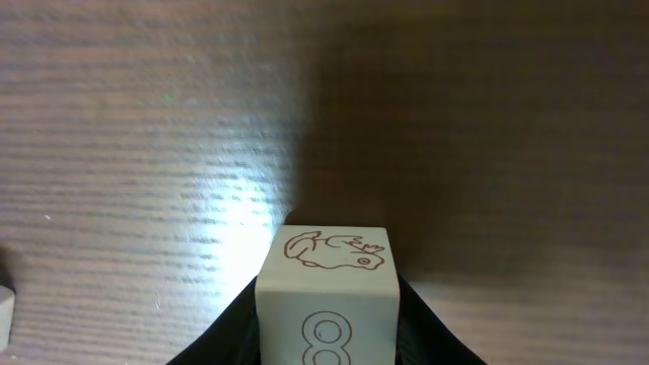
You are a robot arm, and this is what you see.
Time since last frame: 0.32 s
Input: How far into the scene is the surface at x=477, y=272, counting from the camera (centimeters)? No need to be exact. Format: JSON
Output: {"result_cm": 10}
Input: Camera distance of the surface at x=547, y=325 (centimeters)? No need to be exact. Format: JSON
Output: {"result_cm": 10}
Input: Give an estimate of the distance between the surface at x=72, y=179 and the surface at x=66, y=110. Use centimeters. No need to be exact. Format: JSON
Output: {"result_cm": 2}
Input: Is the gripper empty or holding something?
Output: The gripper is holding a cream block with red markings.
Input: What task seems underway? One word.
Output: Grasping
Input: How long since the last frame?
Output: 0.32 s
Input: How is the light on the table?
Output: Dim, with a bright glare spot
Input: Estimate the distance that separates the surface at x=547, y=325 and the cream block at x=327, y=289. Use centimeters. No need to be exact. Format: JSON
Output: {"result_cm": 8}
